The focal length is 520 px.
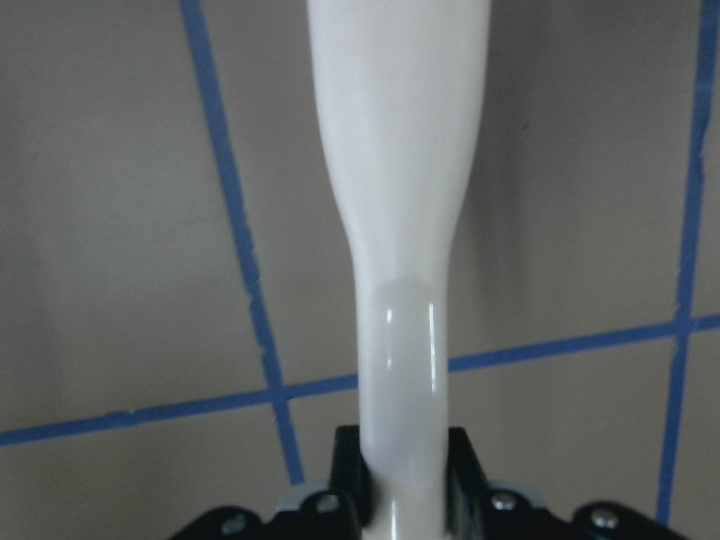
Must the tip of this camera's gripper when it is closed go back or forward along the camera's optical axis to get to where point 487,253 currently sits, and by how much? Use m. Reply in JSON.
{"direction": "forward", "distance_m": 0.129}

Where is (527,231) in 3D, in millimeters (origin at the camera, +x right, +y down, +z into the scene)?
(88, -19, 286)

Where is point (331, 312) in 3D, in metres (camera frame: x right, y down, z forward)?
(-0.020, 0.026, 0.296)

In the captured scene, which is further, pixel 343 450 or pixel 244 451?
pixel 244 451

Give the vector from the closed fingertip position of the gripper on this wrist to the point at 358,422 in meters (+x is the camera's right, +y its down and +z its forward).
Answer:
(-0.016, 0.036, 0.162)

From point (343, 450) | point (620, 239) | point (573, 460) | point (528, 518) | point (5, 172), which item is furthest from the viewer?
point (573, 460)

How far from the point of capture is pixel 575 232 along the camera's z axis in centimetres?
28.8

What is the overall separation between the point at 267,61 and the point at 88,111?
0.091 m

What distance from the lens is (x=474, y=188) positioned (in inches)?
10.82

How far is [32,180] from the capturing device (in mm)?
261

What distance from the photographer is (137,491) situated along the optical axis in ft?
1.089

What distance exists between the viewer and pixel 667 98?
0.265 meters

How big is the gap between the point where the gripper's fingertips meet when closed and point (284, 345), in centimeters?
15.5

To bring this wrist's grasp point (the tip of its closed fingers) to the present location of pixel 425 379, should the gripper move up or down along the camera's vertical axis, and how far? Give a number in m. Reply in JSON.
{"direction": "up", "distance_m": 0.031}

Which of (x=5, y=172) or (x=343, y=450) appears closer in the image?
(x=343, y=450)

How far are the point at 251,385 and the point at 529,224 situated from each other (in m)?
0.185

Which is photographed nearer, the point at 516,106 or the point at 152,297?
the point at 516,106

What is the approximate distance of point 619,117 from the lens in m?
0.267

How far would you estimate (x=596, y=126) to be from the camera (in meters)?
0.268

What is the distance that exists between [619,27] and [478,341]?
179mm

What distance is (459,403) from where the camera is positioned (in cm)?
32.1

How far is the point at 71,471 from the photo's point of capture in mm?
324

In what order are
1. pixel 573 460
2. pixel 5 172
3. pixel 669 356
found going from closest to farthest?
1. pixel 5 172
2. pixel 669 356
3. pixel 573 460

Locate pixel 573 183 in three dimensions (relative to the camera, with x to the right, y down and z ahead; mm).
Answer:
(110, -44, 278)

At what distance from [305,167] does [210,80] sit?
0.060 m

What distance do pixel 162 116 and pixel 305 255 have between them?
0.099 meters

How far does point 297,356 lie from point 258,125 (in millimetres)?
132
